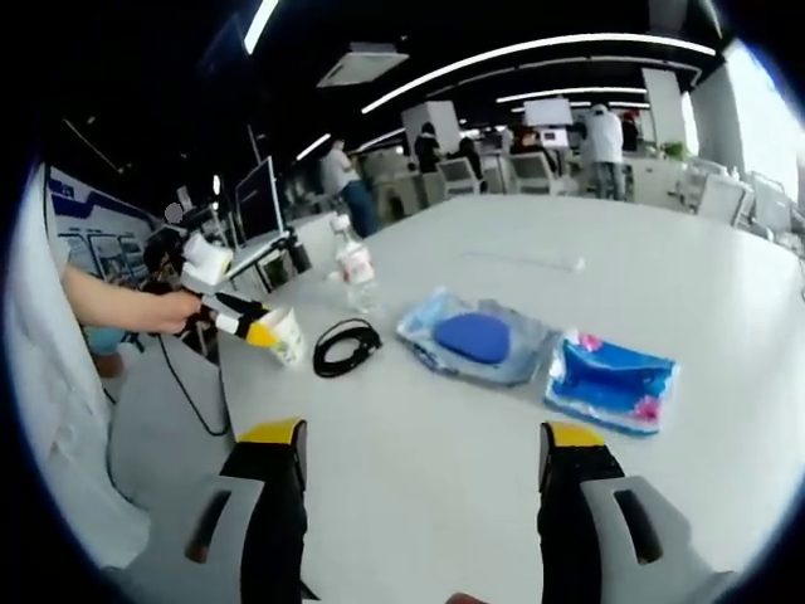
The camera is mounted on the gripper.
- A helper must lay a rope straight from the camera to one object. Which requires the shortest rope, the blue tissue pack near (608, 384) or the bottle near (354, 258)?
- The blue tissue pack.
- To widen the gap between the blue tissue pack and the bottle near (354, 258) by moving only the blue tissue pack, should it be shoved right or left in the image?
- Right.
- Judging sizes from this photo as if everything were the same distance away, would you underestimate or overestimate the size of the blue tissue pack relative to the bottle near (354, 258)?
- Overestimate.
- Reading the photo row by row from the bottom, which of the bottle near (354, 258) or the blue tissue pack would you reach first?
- The blue tissue pack.
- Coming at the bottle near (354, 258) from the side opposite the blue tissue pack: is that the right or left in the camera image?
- Left.
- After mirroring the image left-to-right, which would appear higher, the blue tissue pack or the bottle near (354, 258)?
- The bottle.
